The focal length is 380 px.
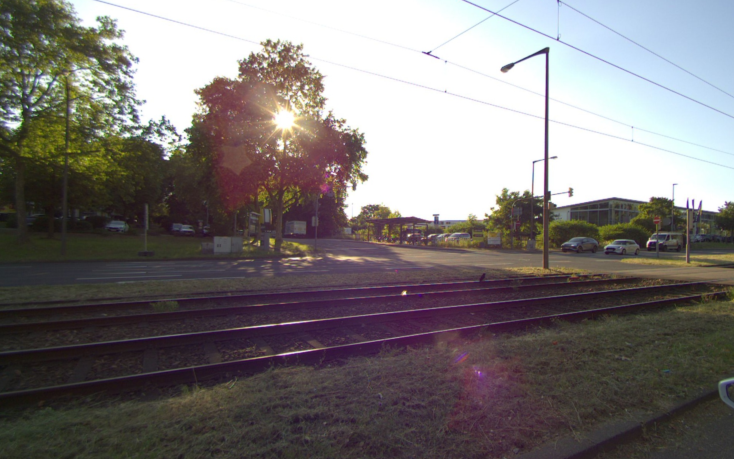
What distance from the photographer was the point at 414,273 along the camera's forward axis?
13.1 meters

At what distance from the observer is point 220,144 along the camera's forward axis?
1226 inches

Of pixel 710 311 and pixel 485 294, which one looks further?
pixel 485 294

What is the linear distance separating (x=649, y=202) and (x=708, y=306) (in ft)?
243

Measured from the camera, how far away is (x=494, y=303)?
328 inches

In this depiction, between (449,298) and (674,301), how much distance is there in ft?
17.9

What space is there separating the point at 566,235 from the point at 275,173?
37.8 meters

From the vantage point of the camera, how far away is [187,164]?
4455 cm

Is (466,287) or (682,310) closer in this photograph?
(682,310)

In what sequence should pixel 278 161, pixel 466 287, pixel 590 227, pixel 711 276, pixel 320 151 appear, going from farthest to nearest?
pixel 590 227
pixel 278 161
pixel 320 151
pixel 711 276
pixel 466 287

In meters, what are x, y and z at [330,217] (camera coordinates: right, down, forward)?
(-7.31, -2.22, 75.87)

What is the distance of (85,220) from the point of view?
4187 cm

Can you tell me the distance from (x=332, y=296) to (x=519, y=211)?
40.2m

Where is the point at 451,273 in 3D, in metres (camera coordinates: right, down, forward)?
(3.04, 1.50, 13.48)

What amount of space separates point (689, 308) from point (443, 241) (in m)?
38.2

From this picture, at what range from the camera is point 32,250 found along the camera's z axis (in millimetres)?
22198

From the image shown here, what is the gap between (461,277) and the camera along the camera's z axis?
1329 centimetres

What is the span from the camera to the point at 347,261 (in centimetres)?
2151

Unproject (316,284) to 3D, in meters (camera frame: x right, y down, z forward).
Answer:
(-1.43, 1.49, 10.66)

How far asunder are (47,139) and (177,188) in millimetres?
18597

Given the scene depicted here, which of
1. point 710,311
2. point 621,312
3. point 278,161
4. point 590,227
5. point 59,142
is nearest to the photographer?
point 710,311

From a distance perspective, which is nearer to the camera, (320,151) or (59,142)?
(59,142)

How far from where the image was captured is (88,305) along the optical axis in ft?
24.8
